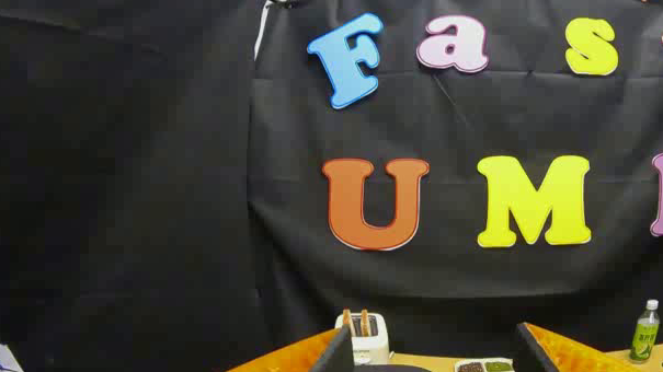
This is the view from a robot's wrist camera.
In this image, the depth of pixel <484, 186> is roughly 884 mm.
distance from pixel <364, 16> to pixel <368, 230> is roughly 763 mm
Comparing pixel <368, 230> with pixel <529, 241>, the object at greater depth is pixel <368, 230>.
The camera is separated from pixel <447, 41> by 921 mm.
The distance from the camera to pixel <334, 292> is 1002 mm.
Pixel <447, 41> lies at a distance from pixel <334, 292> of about 916 mm.
